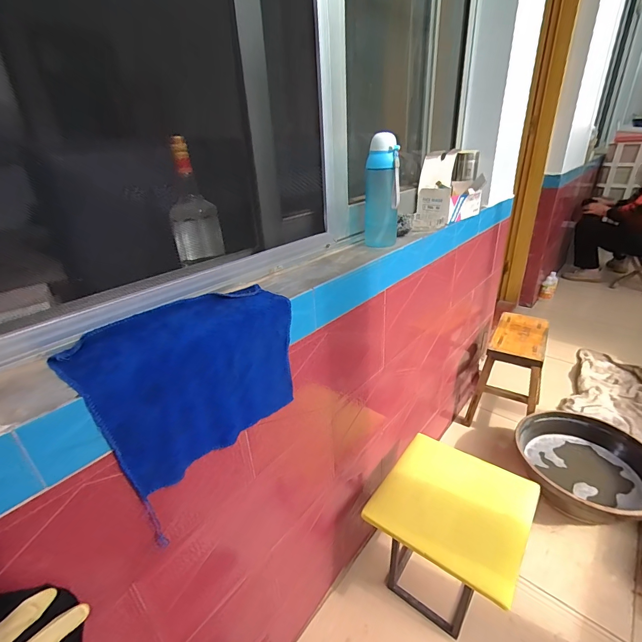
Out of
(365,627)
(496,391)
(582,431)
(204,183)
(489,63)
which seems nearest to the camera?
(204,183)

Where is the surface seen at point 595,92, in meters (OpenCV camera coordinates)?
(1.628, -1.355, 2.098)

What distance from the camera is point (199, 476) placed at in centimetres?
47.9

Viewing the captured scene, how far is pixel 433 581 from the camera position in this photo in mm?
889

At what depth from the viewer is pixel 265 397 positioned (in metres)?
0.535

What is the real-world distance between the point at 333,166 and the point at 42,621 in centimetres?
73.9

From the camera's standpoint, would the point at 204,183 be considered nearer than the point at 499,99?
Yes

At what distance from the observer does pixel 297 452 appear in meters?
0.653

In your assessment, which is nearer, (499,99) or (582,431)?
(499,99)

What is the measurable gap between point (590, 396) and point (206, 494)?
1574 millimetres

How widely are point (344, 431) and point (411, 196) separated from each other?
25.42 inches

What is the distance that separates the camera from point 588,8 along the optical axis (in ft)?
5.082

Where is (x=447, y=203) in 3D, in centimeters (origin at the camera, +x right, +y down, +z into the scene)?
(32.9, -30.4, 91.7)

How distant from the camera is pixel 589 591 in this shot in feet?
2.890

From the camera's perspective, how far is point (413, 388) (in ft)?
3.325

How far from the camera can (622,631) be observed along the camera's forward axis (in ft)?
2.650

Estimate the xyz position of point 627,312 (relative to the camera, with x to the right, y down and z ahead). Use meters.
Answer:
(1.880, -0.051, 2.166)

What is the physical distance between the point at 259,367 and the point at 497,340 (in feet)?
3.353

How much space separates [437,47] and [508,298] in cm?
173.4

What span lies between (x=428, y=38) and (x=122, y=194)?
0.825 meters

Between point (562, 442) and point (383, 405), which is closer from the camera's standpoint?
point (383, 405)

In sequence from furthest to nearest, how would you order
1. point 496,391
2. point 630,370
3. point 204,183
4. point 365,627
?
point 630,370
point 496,391
point 365,627
point 204,183

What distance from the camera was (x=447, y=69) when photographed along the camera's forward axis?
3.162 ft
